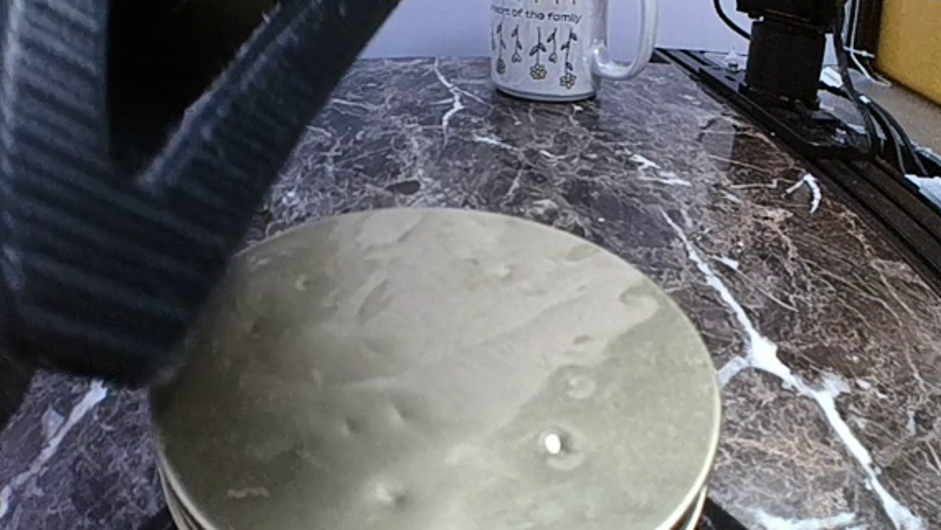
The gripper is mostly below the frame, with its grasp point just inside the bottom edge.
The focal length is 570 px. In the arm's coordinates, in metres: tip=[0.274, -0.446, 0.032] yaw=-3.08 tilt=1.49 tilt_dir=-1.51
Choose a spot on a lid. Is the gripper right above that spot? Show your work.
Lid: pixel (428, 410)
Where the gripper would land: (436, 519)
Offset right in the picture ~ 0.001 m
Offset up in the picture ~ -0.005 m (as if seen from straight overhead; perspective puts the point's pixel above the landing spot)
Picture right, in the arm's axes = (cos(yaw), sin(yaw)) = (cos(-3.08), sin(-3.08)) = (-0.998, -0.062)
Picture up, in the arm's axes = (-sin(yaw), cos(yaw)) = (0.062, -0.998)
Move = offset right * picture right + offset up * picture up = 0.001 * (-0.998, -0.062) + (-0.005) * (0.062, -0.998) = (-0.001, 0.005) m
Target = tip + move = (0.274, -0.446) + (-0.001, 0.005) = (0.273, -0.441) m
Length of the move = sqrt((-0.001)**2 + 0.005**2) = 0.005 m
Lined up (within 0.02 m)? 0.005 < 0.02, so yes
